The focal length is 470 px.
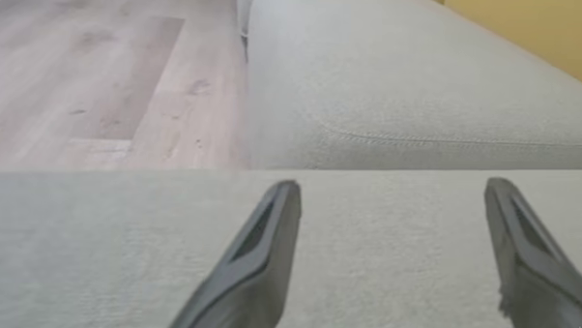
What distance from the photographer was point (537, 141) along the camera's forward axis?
534 millimetres

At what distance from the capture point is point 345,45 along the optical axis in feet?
2.363

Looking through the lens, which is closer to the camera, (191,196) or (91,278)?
(91,278)

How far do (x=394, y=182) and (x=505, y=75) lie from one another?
420 millimetres

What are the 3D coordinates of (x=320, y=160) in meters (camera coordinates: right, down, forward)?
(0.033, -0.004, 0.518)

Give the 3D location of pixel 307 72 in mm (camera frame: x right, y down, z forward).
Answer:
(24, -126, 652)

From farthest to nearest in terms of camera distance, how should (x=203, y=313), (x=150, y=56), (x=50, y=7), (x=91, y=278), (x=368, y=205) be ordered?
(x=50, y=7) > (x=150, y=56) > (x=368, y=205) > (x=91, y=278) > (x=203, y=313)

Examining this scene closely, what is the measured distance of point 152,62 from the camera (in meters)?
1.642

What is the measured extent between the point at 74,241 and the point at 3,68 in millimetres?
1429

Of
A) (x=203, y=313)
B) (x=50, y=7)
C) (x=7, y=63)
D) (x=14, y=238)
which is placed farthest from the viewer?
(x=50, y=7)

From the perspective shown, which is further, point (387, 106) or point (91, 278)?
point (387, 106)

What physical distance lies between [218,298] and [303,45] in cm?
70.6

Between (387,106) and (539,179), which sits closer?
(539,179)

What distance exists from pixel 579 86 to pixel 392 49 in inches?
12.63

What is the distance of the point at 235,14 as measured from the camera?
2.394 m

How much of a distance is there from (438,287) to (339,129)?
0.311 m

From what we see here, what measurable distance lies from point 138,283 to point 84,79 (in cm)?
136.4

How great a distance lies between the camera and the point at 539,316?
71mm

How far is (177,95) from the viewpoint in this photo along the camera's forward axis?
1.426 meters

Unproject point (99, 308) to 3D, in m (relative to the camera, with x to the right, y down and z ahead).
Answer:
(-0.079, 0.060, 0.217)

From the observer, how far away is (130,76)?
4.964ft

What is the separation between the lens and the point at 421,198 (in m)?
0.319

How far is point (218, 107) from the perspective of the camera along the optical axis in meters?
1.366
